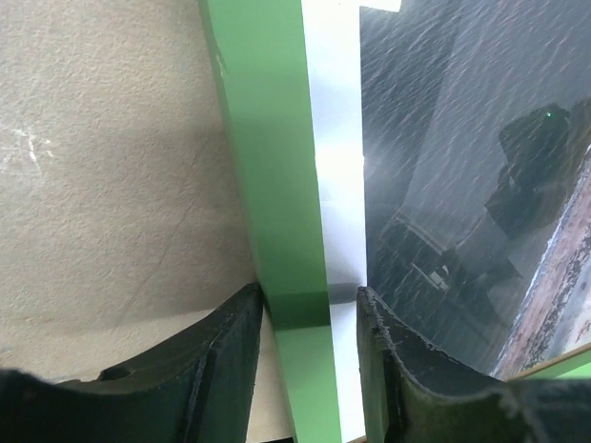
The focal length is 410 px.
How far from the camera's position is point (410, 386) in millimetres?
60

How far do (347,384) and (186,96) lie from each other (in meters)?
0.135

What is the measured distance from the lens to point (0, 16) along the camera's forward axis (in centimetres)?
9.2

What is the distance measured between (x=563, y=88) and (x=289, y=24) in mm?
106

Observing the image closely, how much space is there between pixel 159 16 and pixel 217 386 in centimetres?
8.5

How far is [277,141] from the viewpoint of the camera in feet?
0.363

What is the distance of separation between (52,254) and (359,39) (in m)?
0.105

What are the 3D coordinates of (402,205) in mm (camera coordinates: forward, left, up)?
(142, -38, 6)

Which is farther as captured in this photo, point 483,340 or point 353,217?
point 483,340

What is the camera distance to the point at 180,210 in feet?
0.413

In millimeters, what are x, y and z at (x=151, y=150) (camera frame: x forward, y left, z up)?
(115, 39, 19)

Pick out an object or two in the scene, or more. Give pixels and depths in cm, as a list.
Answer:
- green rail (269, 136): 10.9 cm

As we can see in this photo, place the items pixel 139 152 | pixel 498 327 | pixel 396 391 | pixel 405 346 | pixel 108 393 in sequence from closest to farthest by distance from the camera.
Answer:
pixel 108 393 → pixel 396 391 → pixel 405 346 → pixel 139 152 → pixel 498 327

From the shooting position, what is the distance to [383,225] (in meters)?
0.143

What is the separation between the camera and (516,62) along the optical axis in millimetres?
128

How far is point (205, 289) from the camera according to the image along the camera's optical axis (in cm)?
14.3

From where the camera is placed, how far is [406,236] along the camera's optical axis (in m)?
0.149

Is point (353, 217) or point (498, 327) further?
point (498, 327)
